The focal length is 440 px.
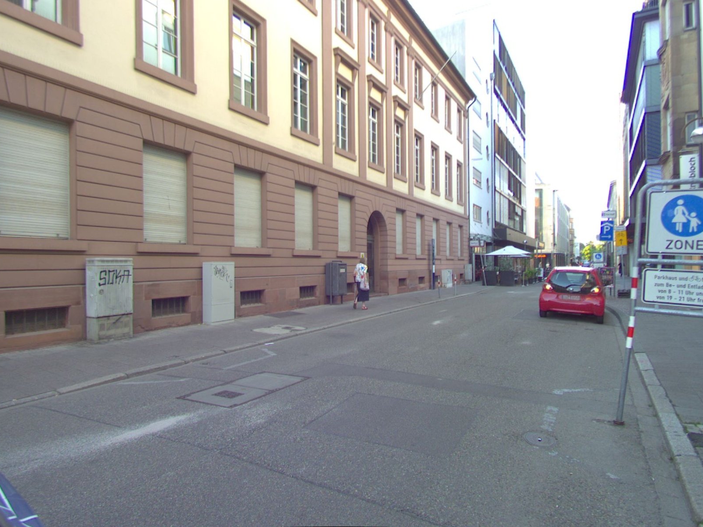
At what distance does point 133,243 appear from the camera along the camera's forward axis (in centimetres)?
894

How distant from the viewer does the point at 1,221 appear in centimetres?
708

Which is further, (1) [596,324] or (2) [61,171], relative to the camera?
(1) [596,324]

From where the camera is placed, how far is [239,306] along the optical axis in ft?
38.0

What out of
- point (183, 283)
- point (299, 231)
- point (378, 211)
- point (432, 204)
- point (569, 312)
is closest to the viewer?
point (183, 283)

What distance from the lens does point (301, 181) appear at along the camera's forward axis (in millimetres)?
14173

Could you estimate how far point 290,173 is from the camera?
1368 centimetres

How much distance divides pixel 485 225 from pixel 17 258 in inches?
1400

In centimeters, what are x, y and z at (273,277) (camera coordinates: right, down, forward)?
(-230, 39, 1289)

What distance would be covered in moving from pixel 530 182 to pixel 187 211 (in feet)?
196

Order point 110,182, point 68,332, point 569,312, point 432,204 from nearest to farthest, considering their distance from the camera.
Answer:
point 68,332 → point 110,182 → point 569,312 → point 432,204

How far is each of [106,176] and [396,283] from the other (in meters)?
14.4

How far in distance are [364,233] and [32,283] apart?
12434 mm

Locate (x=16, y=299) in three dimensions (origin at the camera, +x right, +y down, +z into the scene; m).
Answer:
(-5.50, 0.57, 7.07)

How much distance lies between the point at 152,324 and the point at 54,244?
249 cm

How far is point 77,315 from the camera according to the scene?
790 cm

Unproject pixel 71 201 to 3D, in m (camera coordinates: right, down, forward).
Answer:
(-5.18, -1.12, 7.98)

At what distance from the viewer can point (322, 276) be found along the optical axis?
15.1 metres

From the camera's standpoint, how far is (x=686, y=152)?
48.8 ft

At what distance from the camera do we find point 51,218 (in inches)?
306

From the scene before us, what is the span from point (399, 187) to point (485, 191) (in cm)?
1929

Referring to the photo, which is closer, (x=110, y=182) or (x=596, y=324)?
(x=110, y=182)

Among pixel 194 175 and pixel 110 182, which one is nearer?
pixel 110 182
